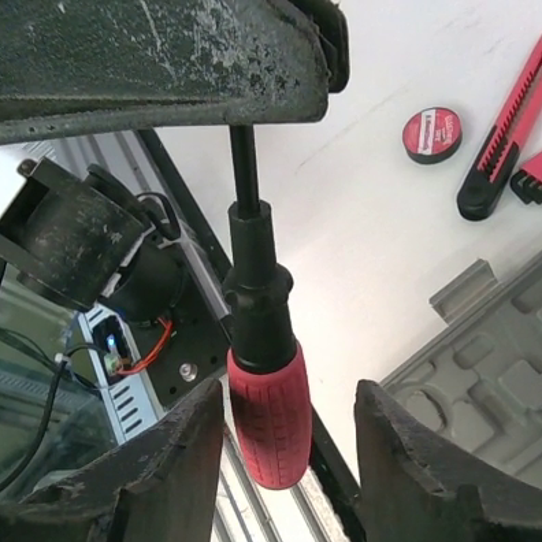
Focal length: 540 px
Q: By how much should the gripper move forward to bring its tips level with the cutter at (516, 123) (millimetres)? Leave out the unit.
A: 262
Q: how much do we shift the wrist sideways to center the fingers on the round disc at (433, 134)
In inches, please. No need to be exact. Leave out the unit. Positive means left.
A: -4
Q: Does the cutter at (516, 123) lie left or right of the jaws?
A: right
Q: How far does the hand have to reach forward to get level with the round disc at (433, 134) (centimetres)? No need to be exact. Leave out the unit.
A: 27
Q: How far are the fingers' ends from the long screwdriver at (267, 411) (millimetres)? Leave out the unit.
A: 13
